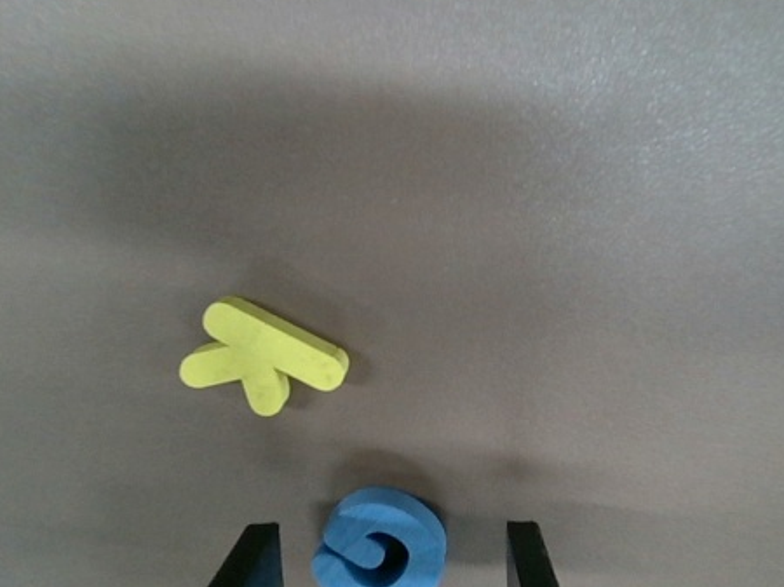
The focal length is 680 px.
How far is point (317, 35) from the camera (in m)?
0.138
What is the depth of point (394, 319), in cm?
15.4
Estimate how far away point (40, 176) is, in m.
0.147
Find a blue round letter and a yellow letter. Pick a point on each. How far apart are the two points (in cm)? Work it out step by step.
Blue round letter: at (380, 549), depth ≈ 16.3 cm
Yellow letter: at (262, 354), depth ≈ 14.9 cm
Offset in the image plane ≈ 5.4 cm
Depth offset = 16.3 - 14.9 = 1.4 cm
Distance = sqrt(offset in the image plane^2 + depth offset^2) = sqrt(5.4^2 + 1.4^2) = 5.6 cm
